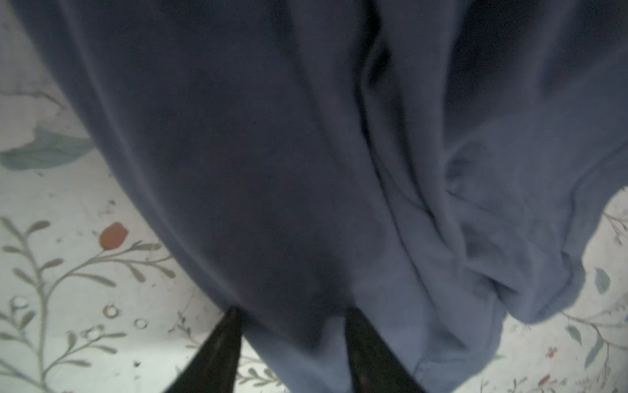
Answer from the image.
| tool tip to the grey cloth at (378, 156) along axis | 2 cm |
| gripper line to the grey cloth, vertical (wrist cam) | up: 6 cm |
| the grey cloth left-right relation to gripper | right |
